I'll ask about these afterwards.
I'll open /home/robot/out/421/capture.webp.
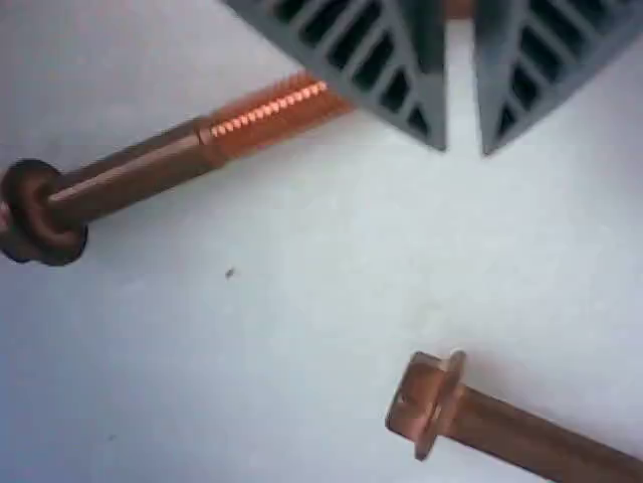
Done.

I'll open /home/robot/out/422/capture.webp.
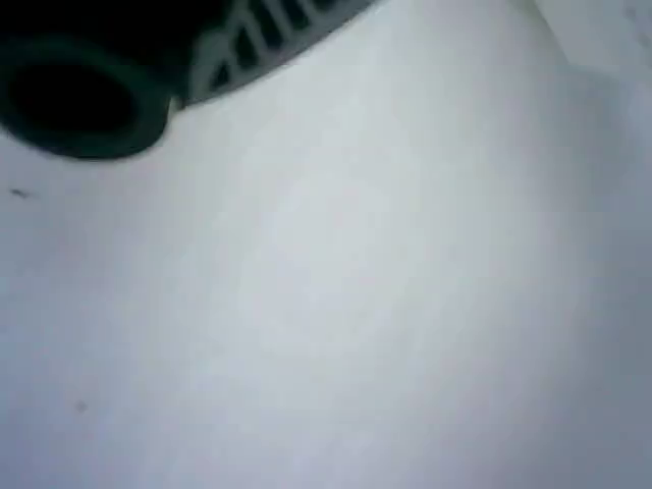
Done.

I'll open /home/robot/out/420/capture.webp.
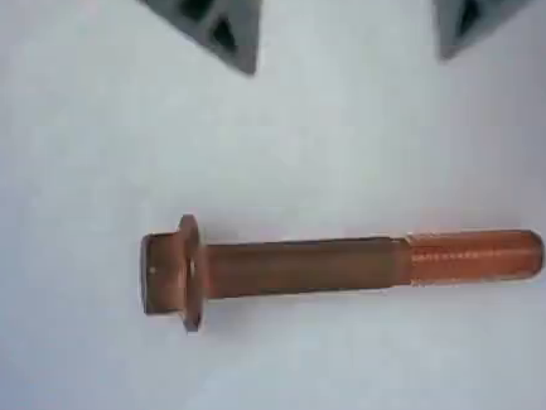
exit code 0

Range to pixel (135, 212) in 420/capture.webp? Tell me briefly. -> About 22.7 centimetres.
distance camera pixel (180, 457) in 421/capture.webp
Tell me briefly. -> Maybe 14.3 centimetres.
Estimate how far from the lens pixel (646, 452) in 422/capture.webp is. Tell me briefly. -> It's 24.0 centimetres away.
